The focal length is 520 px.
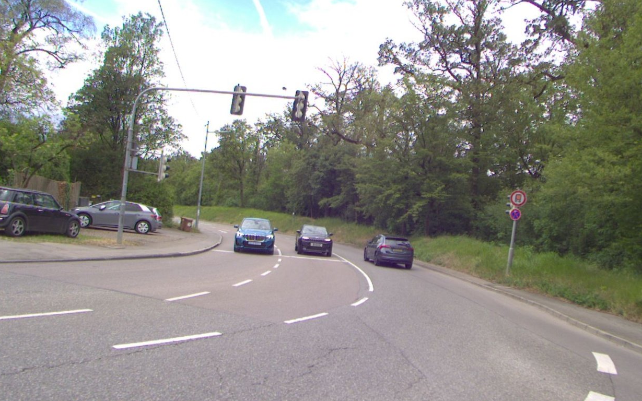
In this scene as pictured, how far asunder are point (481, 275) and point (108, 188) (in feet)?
89.3

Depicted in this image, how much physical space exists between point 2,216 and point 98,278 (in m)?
6.79

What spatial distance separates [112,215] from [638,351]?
2359 cm

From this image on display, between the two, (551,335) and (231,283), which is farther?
(231,283)

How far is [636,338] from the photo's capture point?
962 cm

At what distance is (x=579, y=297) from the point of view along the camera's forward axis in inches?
582

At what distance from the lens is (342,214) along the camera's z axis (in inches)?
2456

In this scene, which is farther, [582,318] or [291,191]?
[291,191]

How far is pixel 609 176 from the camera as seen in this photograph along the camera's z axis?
14.1 m

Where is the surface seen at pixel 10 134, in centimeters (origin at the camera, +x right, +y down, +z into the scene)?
(-1316, -267, 2260)

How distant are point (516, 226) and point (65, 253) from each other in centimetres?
2533

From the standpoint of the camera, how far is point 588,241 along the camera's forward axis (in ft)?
80.1

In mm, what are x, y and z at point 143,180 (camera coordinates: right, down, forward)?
(-12494, -1316, 37029)

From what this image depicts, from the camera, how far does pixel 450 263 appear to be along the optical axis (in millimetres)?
25323

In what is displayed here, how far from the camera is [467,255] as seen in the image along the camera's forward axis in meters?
24.7

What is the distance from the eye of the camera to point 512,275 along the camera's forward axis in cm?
1862

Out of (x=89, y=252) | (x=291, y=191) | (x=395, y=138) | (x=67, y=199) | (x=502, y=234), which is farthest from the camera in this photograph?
(x=291, y=191)

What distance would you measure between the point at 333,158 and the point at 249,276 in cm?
4618

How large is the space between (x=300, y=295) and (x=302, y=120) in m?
7.80

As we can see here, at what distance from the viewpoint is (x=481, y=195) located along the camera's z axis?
143 feet

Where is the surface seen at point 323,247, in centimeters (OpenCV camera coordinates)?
(15, 232, 2621)

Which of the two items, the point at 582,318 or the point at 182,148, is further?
the point at 182,148

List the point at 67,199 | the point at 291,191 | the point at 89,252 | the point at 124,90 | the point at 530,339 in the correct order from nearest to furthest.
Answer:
the point at 530,339 < the point at 89,252 < the point at 67,199 < the point at 124,90 < the point at 291,191
